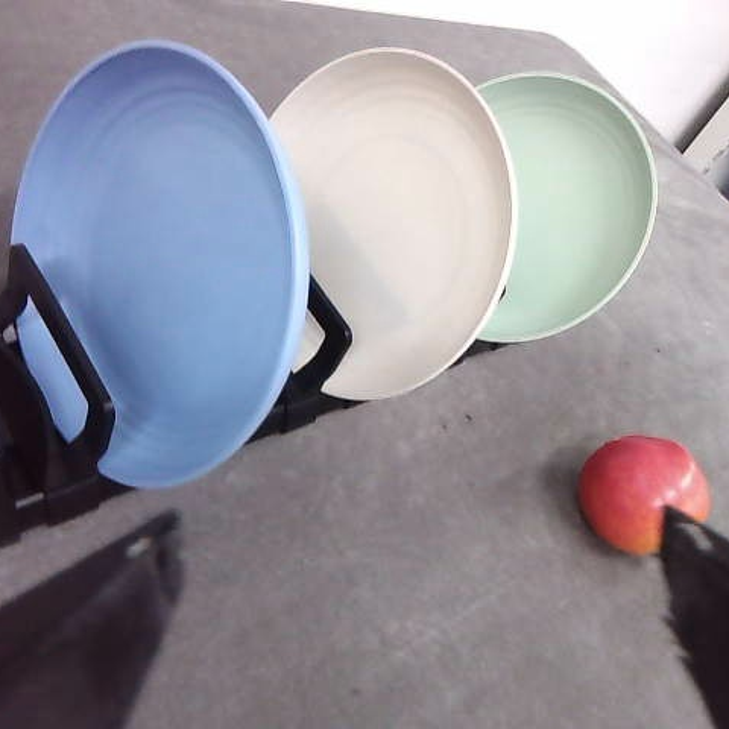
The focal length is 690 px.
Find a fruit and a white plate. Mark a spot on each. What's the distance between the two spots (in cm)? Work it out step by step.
Fruit: at (644, 491), depth ≈ 43.7 cm
White plate: at (403, 228), depth ≈ 42.7 cm
Gap in the image plane ≈ 22.4 cm
Depth gap = 43.7 - 42.7 = 1.0 cm
Total distance = √(gap in the image plane² + depth gap²) = √(22.4² + 1.0²) = 22.4 cm
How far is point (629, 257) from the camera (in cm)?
48.6
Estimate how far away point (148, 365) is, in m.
0.358
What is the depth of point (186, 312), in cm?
33.9
